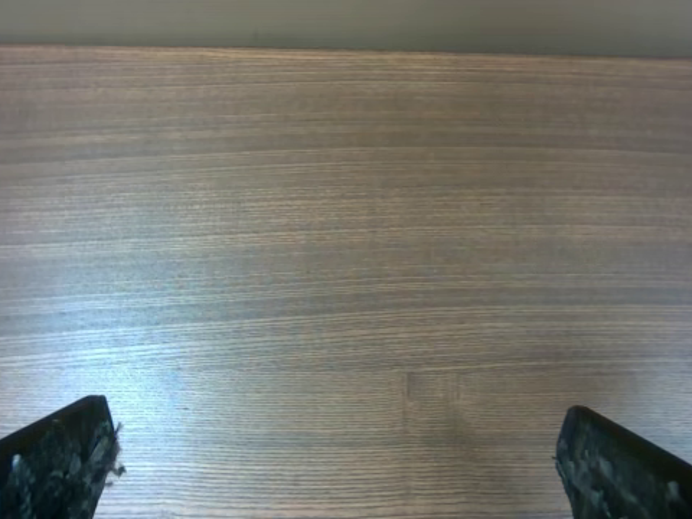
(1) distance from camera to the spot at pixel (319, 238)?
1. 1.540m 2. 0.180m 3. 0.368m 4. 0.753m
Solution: 3
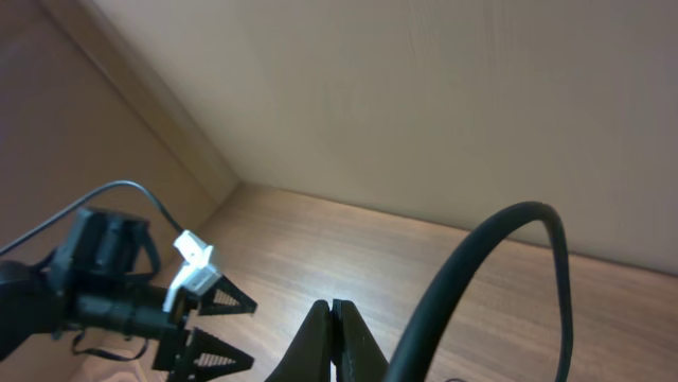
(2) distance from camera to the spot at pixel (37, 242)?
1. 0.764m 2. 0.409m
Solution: 1
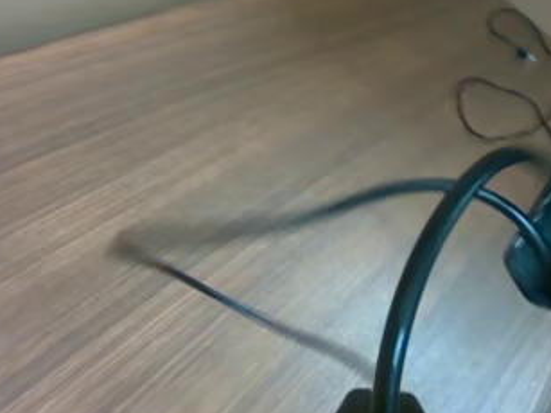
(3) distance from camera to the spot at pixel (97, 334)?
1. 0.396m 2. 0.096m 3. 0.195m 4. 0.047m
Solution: 1
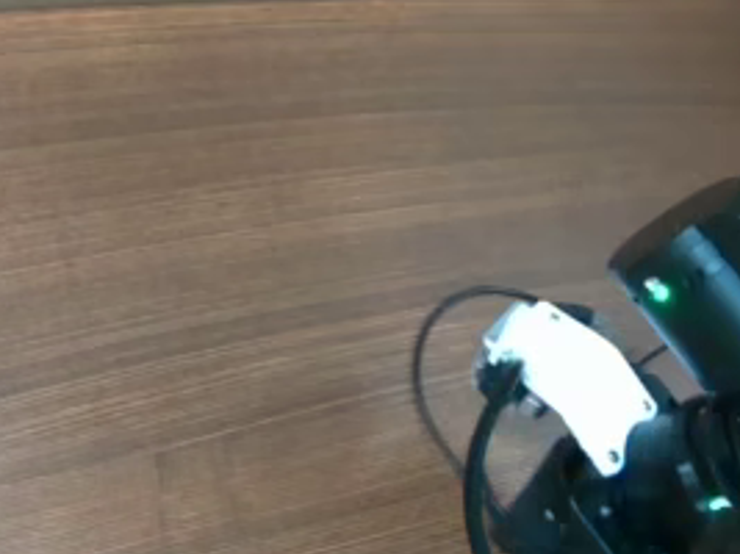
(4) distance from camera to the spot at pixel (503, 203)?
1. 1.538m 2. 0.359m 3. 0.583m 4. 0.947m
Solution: 3
